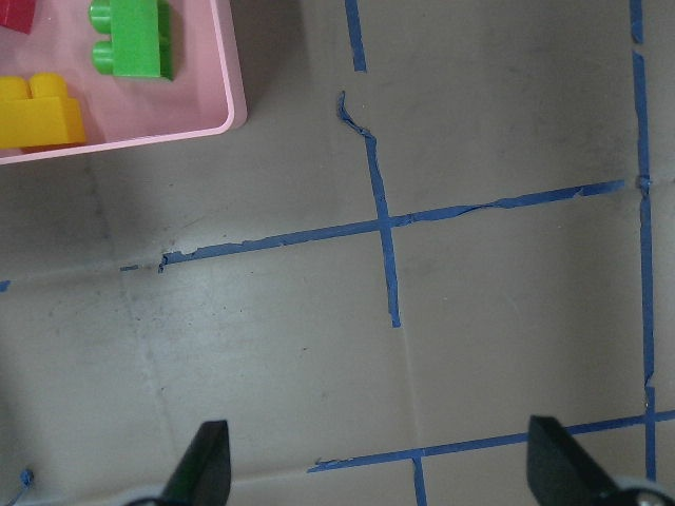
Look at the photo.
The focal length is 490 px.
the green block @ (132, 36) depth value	0.388 metres
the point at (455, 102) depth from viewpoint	0.431 metres
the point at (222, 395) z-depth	0.491 metres
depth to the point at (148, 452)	0.504 metres
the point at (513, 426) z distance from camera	0.498 metres
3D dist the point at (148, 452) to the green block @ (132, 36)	0.397 metres
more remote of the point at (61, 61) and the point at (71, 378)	The point at (71, 378)
